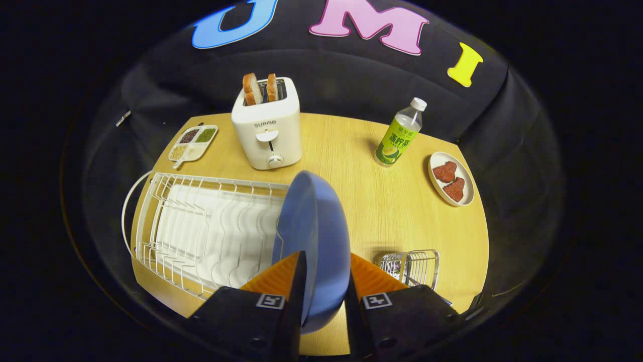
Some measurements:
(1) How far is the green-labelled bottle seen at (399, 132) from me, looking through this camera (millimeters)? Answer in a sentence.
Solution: The green-labelled bottle seen at (399, 132) is at a depth of 293 millimeters.
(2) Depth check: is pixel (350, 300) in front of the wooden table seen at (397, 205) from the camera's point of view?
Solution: yes
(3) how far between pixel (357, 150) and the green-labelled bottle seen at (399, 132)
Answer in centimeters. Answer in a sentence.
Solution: The actual distance between pixel (357, 150) and the green-labelled bottle seen at (399, 132) is close to 13.9 centimeters.
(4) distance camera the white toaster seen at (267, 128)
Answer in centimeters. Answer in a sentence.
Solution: The estimated depth of the white toaster seen at (267, 128) from the camera is 23.8 centimeters.
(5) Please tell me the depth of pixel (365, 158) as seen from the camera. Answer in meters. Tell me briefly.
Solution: Pixel (365, 158) has a depth from the camera of 0.403 meters.
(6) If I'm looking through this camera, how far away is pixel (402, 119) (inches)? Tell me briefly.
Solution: The camera is separated from pixel (402, 119) by 10.7 inches.
